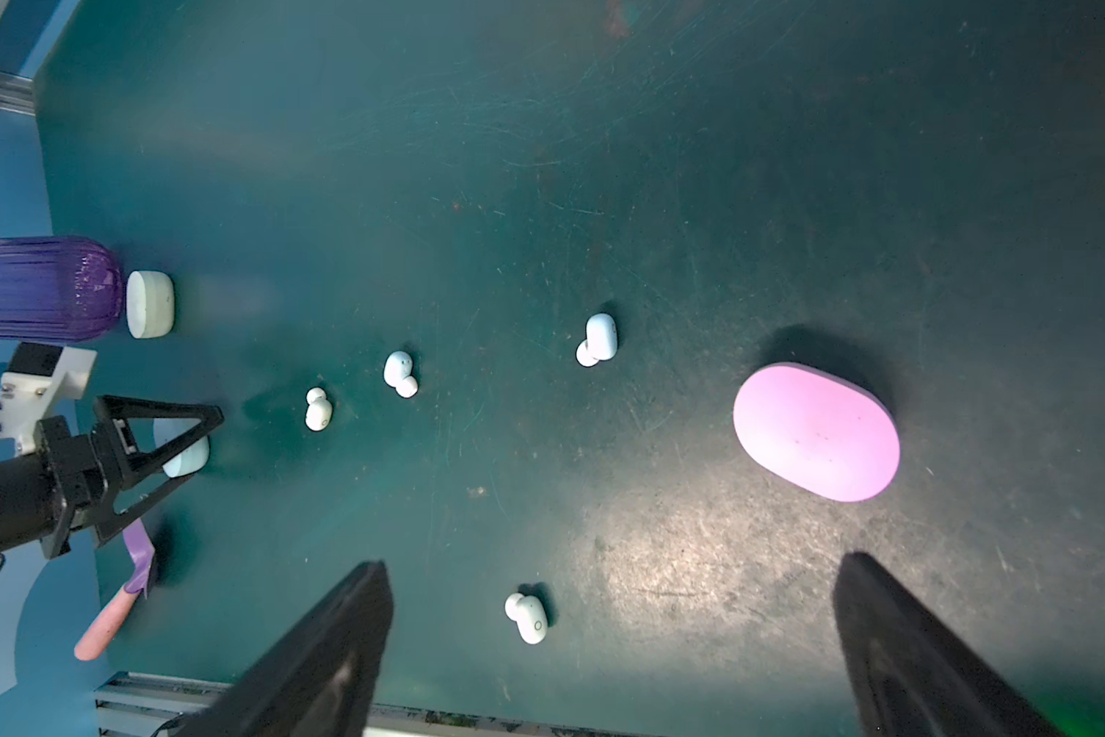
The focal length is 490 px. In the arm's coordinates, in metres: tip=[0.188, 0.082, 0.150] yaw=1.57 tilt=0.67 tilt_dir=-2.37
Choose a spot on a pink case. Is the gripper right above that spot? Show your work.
Pink case: at (815, 432)
Spot straight below the gripper: (747, 448)
Gap right in the picture: about 0.024 m
Gap up in the picture: about 0.009 m
Picture right, in the arm's axes = (cos(yaw), sin(yaw)) = (cos(1.57), sin(1.57)) = (0.001, 1.000)
Picture up, in the arm's axes = (-sin(yaw), cos(yaw)) = (-1.000, 0.001)
Move = gap right * picture right + gap up * picture up = 0.024 * (0.001, 1.000) + 0.009 * (-1.000, 0.001) = (-0.009, 0.024) m
Target = tip + move = (0.188, 0.082) + (-0.009, 0.024) = (0.179, 0.106) m
Distance to move = sqrt((-0.009)^2 + 0.024^2) = 0.026 m
Lined up (within 0.02 m)? 0.026 >= 0.02, so no
